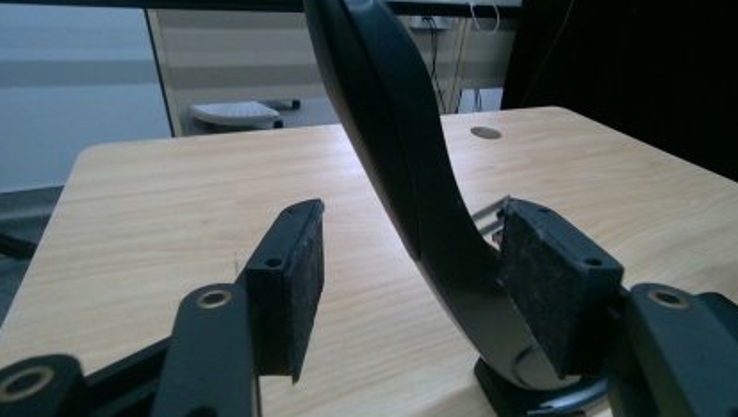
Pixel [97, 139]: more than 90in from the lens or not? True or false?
false
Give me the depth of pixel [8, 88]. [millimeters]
Its depth is about 1124mm.
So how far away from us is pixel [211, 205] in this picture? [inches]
Depth: 15.3in.
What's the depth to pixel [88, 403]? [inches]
I'd estimate 2.2in.
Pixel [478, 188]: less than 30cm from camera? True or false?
false
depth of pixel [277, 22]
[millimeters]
Around 1369mm.
